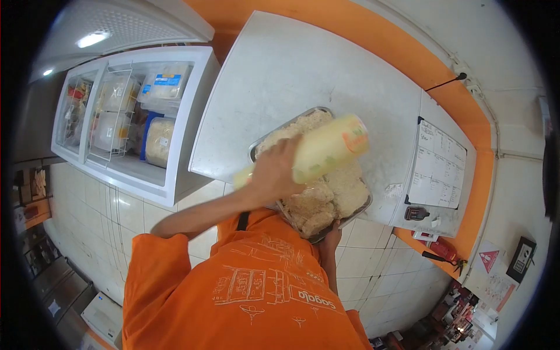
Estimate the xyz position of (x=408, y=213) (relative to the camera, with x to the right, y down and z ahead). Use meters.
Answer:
(0.560, 0.170, 0.646)

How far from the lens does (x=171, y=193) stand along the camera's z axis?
0.582m

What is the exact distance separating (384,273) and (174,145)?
254.6 cm

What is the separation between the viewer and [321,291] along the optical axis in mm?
273

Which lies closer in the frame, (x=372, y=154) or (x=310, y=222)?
(x=310, y=222)

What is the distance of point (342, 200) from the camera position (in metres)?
0.531

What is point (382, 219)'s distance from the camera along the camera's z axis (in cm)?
65.0

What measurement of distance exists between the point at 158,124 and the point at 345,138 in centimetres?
100.6

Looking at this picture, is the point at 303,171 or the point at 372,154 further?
the point at 372,154

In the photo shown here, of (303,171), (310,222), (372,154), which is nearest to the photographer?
(303,171)

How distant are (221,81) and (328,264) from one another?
2.192 ft

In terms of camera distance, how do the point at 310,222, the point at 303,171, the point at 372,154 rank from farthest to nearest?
the point at 372,154 > the point at 310,222 > the point at 303,171

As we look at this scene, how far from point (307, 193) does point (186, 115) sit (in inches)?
19.88

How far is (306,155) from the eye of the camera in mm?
353

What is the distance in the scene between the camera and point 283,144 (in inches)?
14.04

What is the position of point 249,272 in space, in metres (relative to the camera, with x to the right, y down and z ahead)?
(-0.055, 0.152, 0.251)

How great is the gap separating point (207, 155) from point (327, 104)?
1.414ft

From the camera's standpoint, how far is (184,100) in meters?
0.558

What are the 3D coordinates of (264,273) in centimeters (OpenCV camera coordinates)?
(-3.1, 15.4, 25.3)

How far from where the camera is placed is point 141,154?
88.9 cm

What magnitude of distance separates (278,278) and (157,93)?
78.9 centimetres

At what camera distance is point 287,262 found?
304 mm
